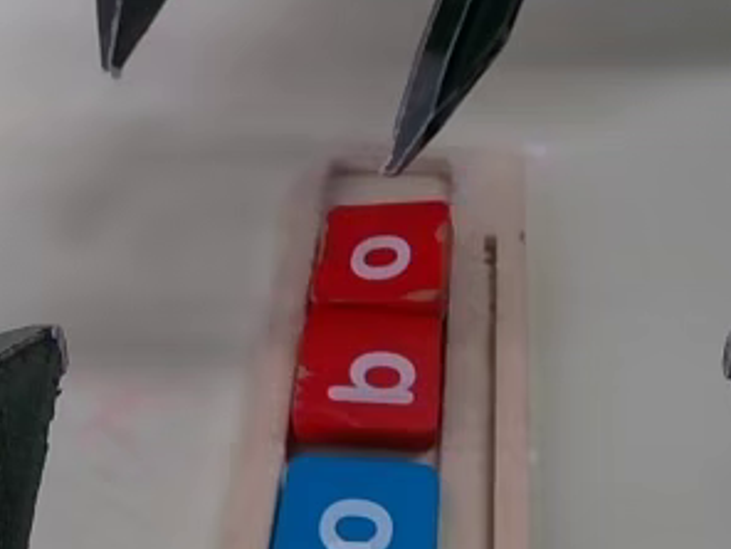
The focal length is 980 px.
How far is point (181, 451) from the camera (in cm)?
21.0
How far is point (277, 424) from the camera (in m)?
0.210
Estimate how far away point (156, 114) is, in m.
0.282
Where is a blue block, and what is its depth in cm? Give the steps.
Pixel: (354, 518)
Opposite edges: (277, 525), (434, 538)
Size in the image = √((434 − 277)² + (538 − 525)²) = 158 px
True size ≈ 3.0 cm
Distance = focal length × true size / size in the image = 980 × 3.0 / 158 = 18.6 cm
